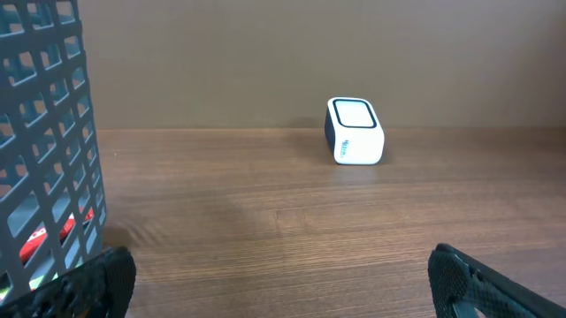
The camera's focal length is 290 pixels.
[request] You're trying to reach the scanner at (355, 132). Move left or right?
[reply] right
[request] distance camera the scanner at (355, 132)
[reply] about 49.8 cm
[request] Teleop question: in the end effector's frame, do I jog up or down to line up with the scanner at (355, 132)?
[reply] down
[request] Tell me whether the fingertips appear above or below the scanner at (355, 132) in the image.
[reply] below
